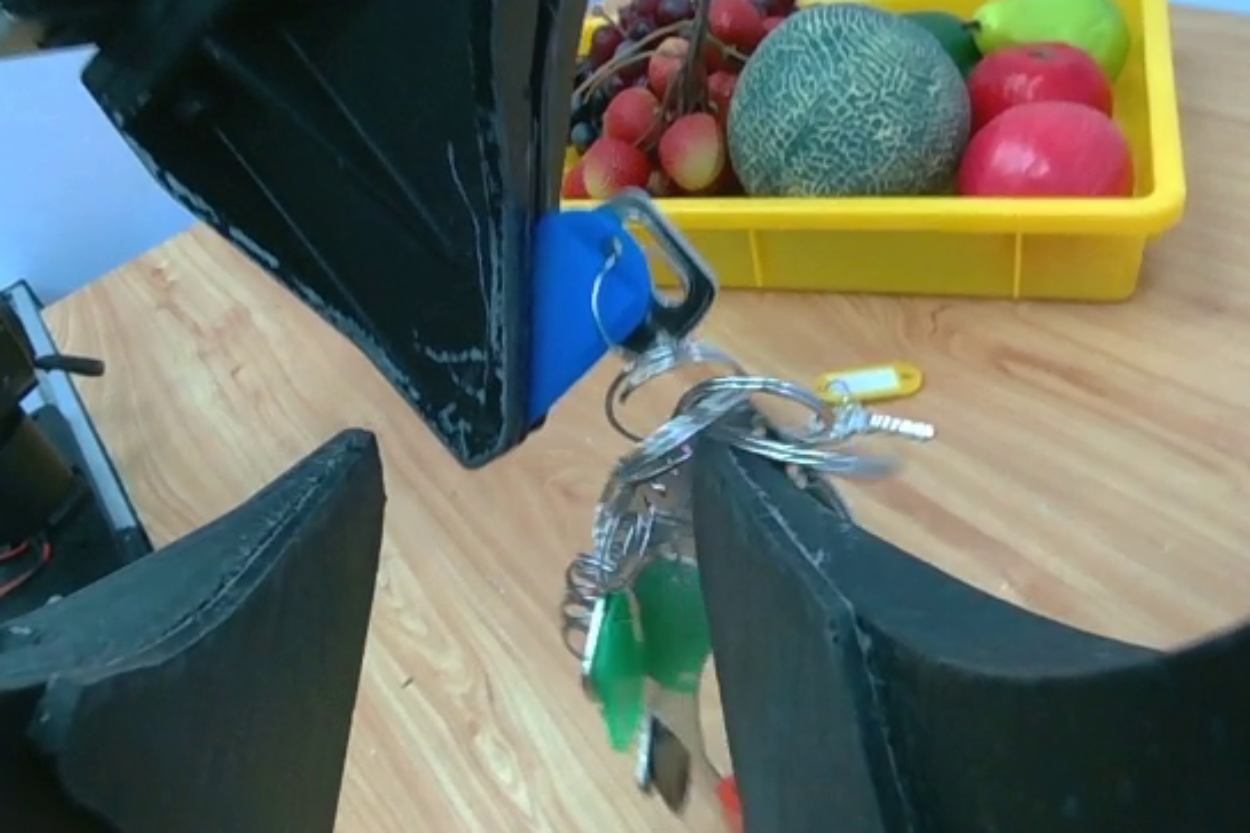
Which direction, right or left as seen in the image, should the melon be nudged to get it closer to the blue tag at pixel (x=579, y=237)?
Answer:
Left.
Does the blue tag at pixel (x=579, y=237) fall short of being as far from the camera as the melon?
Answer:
Yes.
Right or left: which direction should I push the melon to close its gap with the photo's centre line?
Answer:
Left.
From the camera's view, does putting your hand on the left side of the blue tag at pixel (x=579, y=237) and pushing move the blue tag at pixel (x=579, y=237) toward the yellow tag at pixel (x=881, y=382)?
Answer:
Yes.
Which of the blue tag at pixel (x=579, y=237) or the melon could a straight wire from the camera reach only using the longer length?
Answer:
The melon.
